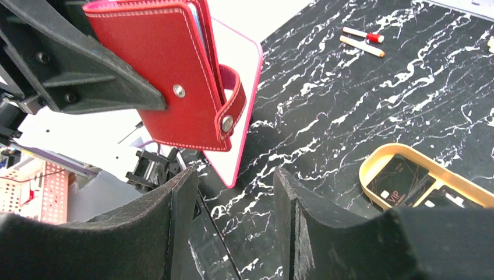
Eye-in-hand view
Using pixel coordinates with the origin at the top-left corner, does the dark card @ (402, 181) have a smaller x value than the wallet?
No
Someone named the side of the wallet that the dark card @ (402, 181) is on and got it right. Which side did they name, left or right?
Right
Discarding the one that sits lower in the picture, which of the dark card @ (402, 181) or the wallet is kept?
The wallet
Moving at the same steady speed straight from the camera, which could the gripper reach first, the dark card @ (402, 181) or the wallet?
The wallet
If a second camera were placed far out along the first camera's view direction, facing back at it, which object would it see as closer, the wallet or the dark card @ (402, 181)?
The dark card
